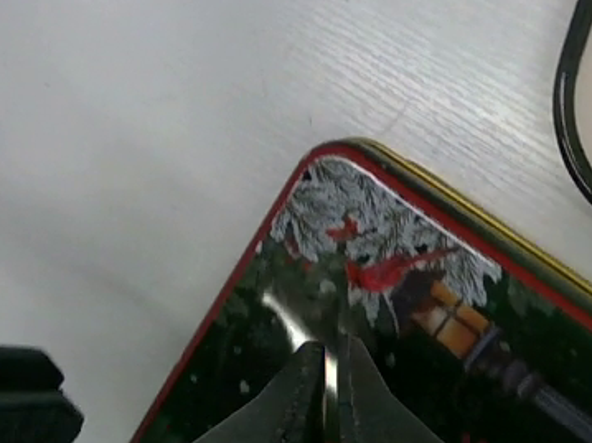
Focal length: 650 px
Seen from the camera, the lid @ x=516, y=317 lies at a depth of 14.2 centimetres.
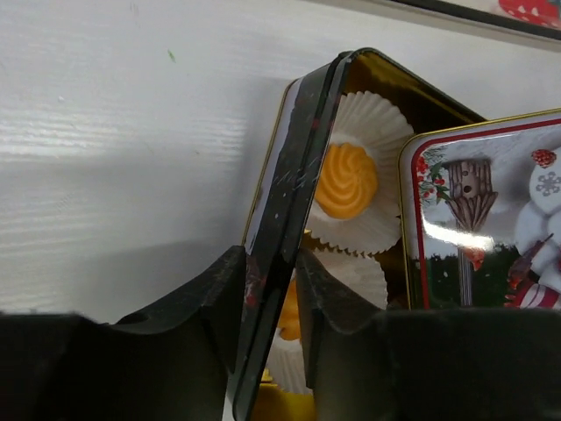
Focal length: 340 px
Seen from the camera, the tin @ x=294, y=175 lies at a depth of 13.2 centimetres.
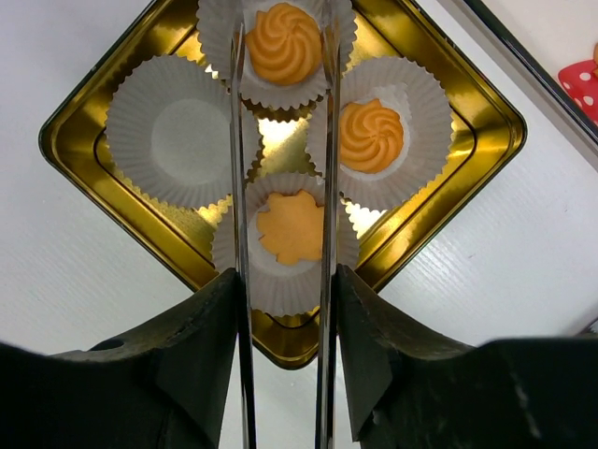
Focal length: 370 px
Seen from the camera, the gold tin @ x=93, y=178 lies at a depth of 19.2 centimetres.
